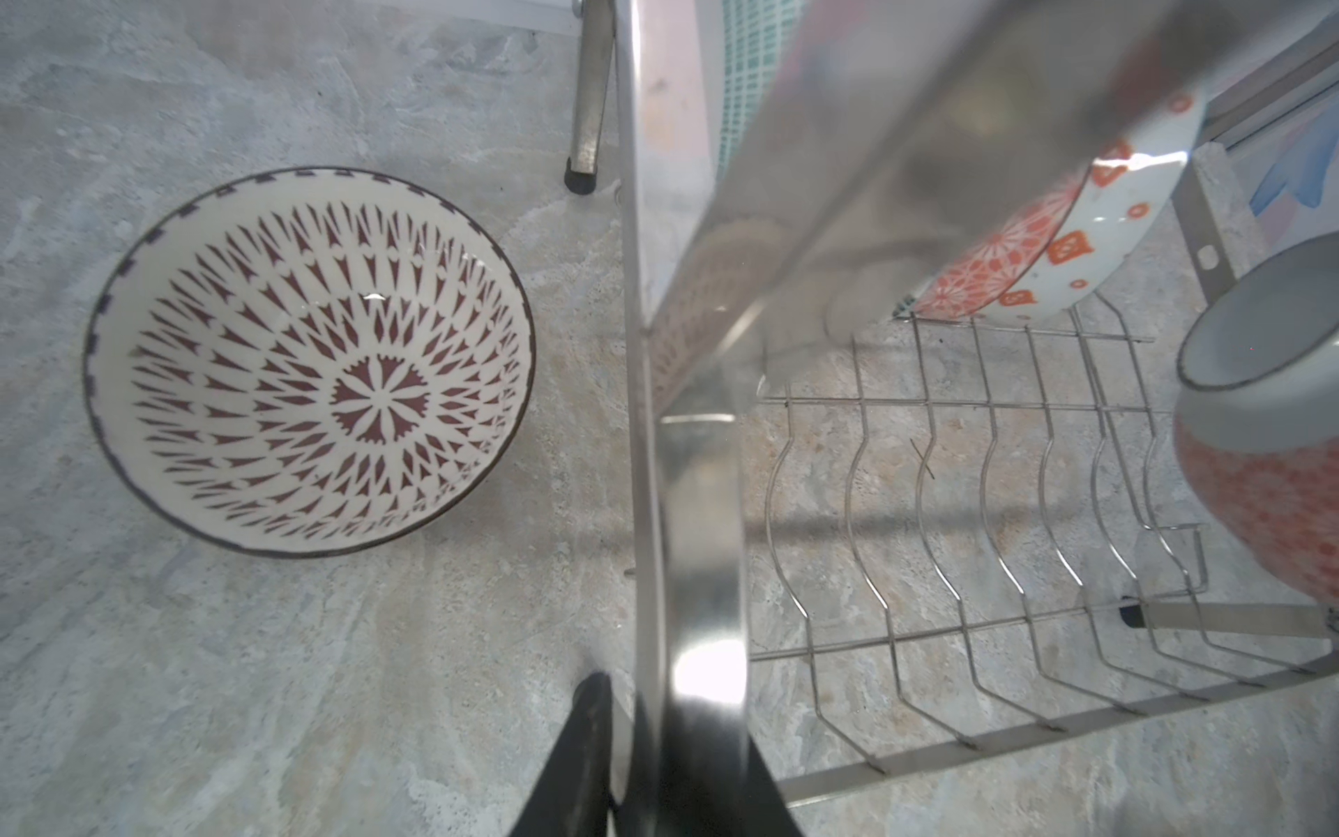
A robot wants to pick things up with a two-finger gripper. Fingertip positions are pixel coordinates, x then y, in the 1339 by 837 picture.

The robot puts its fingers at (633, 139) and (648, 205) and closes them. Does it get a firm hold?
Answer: No

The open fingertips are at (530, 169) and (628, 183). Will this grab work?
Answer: Yes

